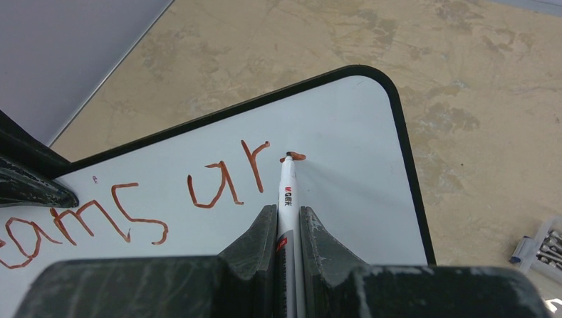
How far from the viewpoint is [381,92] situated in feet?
0.558

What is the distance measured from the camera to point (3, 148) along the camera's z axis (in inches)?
7.61

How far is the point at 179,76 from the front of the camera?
54.8 centimetres

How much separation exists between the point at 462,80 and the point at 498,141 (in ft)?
0.305

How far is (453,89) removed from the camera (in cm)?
38.4

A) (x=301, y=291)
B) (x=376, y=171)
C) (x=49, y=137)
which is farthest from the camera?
(x=49, y=137)

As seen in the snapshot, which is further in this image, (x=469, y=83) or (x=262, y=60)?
(x=262, y=60)

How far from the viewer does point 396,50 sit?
0.430 metres

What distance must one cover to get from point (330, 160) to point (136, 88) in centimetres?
50.4

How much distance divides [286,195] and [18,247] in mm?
232

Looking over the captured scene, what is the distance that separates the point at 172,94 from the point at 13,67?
0.887 ft

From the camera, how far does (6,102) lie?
55.1 centimetres

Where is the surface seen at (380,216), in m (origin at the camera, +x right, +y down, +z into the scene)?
(0.063, 0.036, 0.191)

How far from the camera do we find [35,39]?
539 millimetres

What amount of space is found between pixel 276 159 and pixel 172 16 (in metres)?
0.553

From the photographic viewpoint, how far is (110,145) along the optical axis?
543 millimetres

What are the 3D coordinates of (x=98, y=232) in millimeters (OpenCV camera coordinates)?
(-134, 54, 230)

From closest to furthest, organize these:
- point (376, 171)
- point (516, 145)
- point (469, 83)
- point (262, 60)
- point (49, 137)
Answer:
1. point (376, 171)
2. point (516, 145)
3. point (469, 83)
4. point (262, 60)
5. point (49, 137)

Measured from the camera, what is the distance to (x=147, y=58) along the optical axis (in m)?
0.596

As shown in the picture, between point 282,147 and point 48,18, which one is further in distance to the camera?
point 48,18

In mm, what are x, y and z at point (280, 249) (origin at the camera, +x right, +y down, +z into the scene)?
(0, 33, 112)

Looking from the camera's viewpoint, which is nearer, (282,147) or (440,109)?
(282,147)

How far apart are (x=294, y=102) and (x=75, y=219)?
18.1 centimetres
